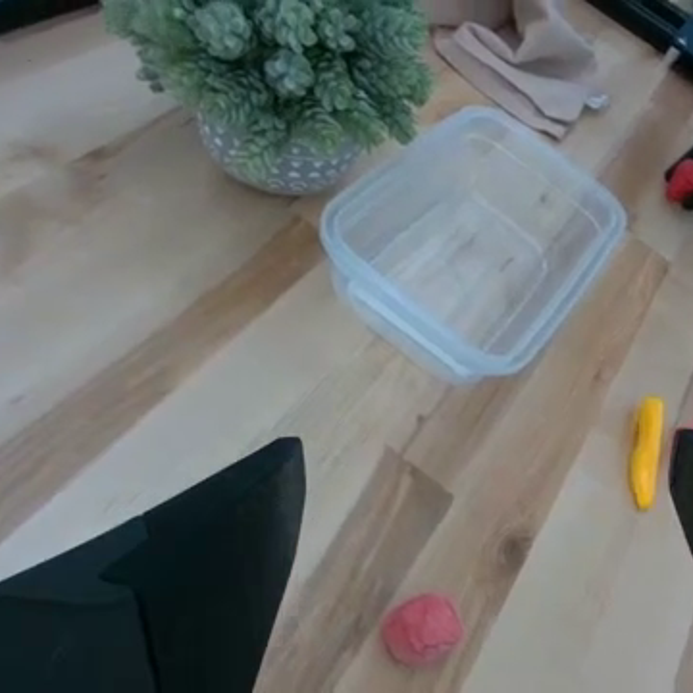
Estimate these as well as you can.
Operator: sideways and vertical correction to aim the gripper at the pink round toy fruit seen at (424, 628)? In cm, please. A rough figure will do. Answer in a sentence.
Robot: Depth aside, aligning with the pink round toy fruit seen at (424, 628) needs a move of 1 centimetre to the left and 13 centimetres down.
Operator: Would moving the gripper 5 centimetres in its pointing direction leave it still before the pink round toy fruit seen at (424, 628)? (Y/N)
Robot: Y.
